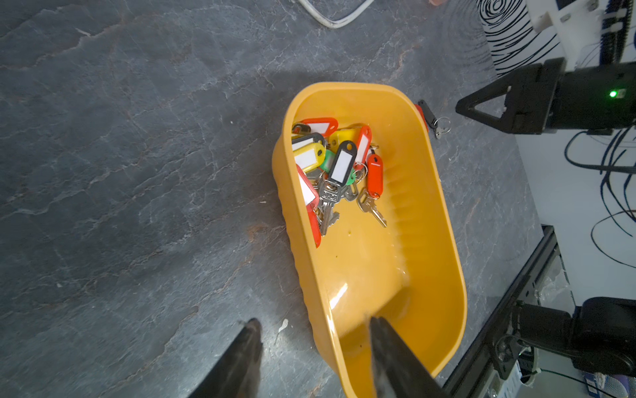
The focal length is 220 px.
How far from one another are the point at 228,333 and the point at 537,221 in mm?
678

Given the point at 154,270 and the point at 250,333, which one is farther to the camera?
the point at 154,270

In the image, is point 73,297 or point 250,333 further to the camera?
point 73,297

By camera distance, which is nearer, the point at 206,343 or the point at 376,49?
the point at 206,343

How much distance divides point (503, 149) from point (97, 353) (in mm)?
666

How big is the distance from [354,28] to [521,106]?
0.222 meters

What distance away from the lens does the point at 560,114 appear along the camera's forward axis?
23.7 centimetres

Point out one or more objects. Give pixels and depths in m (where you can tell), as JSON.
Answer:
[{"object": "yellow box", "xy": [378, 275], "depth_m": 0.256}, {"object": "black-tagged key", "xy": [426, 111]}]

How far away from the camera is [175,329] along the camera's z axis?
6.32 inches

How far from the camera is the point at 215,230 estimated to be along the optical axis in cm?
18.2

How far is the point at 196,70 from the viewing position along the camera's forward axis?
7.46 inches

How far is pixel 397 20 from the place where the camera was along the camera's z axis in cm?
34.2

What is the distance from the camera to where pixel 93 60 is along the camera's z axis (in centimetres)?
15.7

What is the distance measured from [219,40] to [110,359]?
0.243 meters

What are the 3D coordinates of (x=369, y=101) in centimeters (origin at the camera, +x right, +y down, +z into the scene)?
(5.2, -9.0, 21.5)

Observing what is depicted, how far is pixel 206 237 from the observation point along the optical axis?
178mm

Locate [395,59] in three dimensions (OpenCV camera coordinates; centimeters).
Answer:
(11.8, -19.5, 32.7)

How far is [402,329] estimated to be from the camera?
24.6 centimetres
